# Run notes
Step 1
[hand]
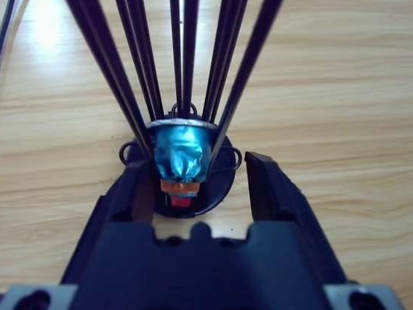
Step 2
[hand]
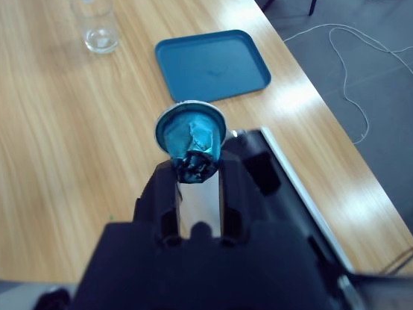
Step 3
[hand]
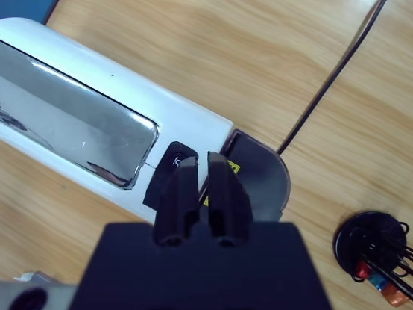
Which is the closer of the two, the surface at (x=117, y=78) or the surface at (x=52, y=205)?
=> the surface at (x=117, y=78)
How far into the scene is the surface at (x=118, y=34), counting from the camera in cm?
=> 36.1 cm
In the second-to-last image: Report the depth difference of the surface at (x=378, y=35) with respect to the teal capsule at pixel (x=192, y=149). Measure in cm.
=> 192.2 cm
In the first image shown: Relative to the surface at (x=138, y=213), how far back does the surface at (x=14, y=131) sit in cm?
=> 13.4 cm
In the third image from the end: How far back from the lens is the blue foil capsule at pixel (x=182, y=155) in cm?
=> 10.0 cm
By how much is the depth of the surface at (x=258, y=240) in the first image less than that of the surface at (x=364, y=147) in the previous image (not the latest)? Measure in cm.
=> 145.7 cm
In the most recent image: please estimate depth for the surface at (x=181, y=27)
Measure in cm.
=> 35.6 cm
